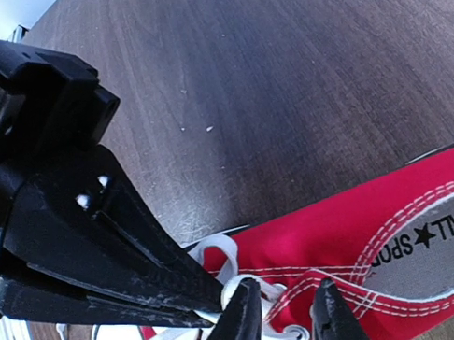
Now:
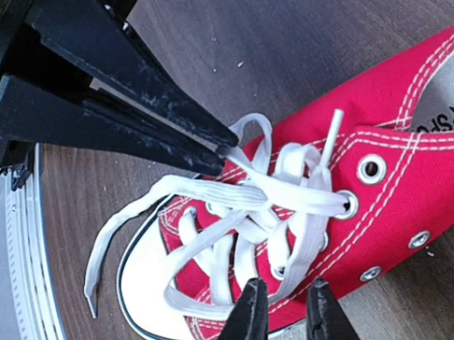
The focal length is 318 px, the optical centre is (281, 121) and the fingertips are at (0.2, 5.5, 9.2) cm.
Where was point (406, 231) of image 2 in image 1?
out of view
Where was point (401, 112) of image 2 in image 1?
[359, 260]
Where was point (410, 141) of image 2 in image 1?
[365, 300]
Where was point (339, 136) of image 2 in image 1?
[300, 276]
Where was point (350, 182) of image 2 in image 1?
[304, 318]
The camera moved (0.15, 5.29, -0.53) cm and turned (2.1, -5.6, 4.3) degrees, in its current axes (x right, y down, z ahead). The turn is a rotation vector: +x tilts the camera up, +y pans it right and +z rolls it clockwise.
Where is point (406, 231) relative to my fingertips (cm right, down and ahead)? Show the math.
In image 1: out of view, so can't triangulate
Depth: about 9.0 cm
Right of the camera: about 3.9 cm
Down from the camera: about 3.4 cm
From the fingertips = (right, down, depth) - fingertips = (3.9, 3.4, 9.0) - (0.2, 5.5, 9.2) = (3.7, -2.1, -0.2) cm
Would the fingertips close on that exact spot? no
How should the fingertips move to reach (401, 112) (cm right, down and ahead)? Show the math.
In image 1: (359, 260)
Lens distortion: too large to triangulate
Depth: about 10.1 cm
Right of the camera: about 4.0 cm
Down from the camera: about -0.3 cm
From the fingertips = (right, down, depth) - fingertips = (4.0, -0.3, 10.1) - (0.2, 5.5, 9.2) = (3.8, -5.8, 0.9) cm
Would the fingertips close on that exact spot? no
